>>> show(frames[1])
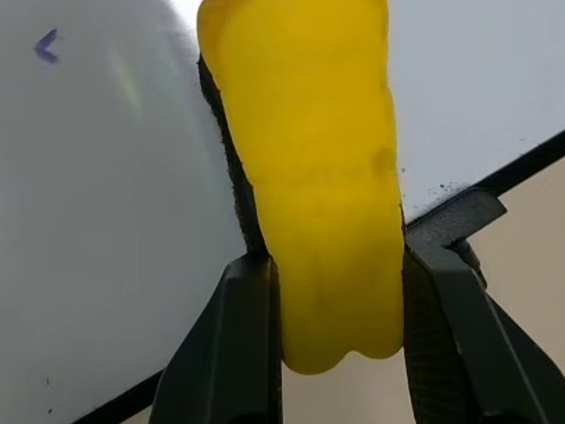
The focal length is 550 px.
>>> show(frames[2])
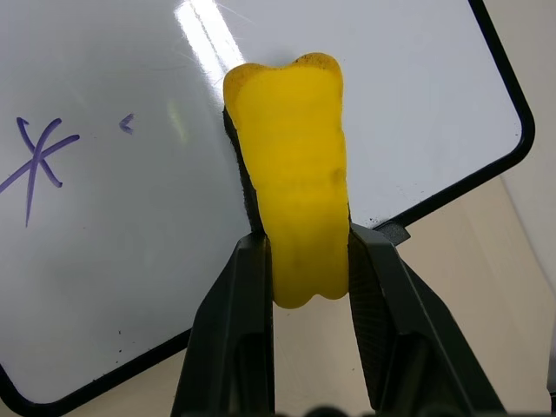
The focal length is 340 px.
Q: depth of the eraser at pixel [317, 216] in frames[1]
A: 3.5 inches or so.
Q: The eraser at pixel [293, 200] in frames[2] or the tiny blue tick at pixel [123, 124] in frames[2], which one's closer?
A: Looks like the eraser.
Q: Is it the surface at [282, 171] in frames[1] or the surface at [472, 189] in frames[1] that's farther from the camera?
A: The farther one is the surface at [472, 189] in frames[1].
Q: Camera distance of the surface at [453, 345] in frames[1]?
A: That's 2.7 inches.
